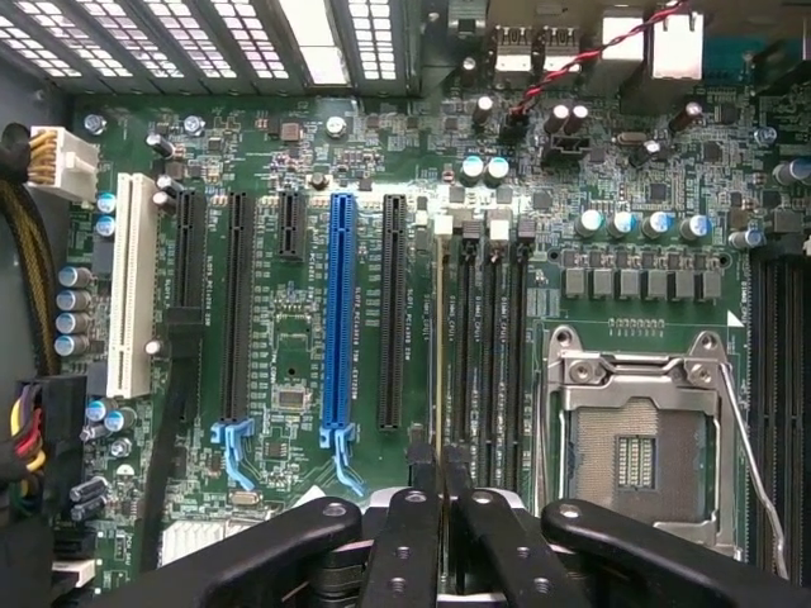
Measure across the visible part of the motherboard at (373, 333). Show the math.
Real span ≈ 26.9 cm
Opposite edges: (63, 345), (748, 319)
Span in the image = sqrt((748 - 63)^2 + (345 - 319)^2) = 685 px
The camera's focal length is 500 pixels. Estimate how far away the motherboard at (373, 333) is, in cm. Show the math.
Distance from the camera = focal length * real span / span in the image = 500 * 26.9 / 685 = 19.6 cm
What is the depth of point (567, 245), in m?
0.197
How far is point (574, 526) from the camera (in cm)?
9.6
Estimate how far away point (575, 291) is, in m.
0.189
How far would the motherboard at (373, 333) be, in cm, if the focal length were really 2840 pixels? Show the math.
Distance from the camera = focal length * real span / span in the image = 2840 * 26.9 / 685 = 111.5 cm
